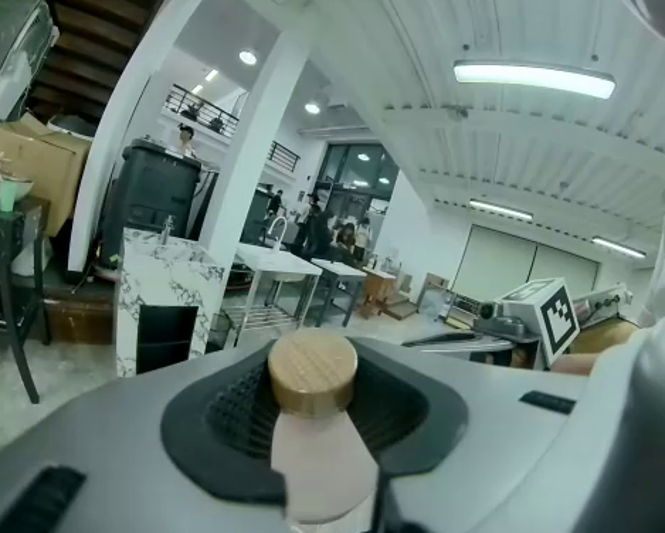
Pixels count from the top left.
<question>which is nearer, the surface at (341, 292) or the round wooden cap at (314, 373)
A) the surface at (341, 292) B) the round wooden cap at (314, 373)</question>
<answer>B)</answer>
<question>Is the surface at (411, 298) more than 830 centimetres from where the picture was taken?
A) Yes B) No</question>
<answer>B)</answer>
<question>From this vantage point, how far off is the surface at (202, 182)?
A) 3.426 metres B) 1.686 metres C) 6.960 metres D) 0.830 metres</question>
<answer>B)</answer>
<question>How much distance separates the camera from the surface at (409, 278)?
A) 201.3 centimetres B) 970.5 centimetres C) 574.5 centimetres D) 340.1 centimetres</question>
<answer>C)</answer>
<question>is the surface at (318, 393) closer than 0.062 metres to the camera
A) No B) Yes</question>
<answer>A)</answer>
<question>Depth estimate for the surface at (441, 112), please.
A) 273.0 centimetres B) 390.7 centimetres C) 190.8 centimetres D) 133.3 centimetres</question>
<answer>C)</answer>
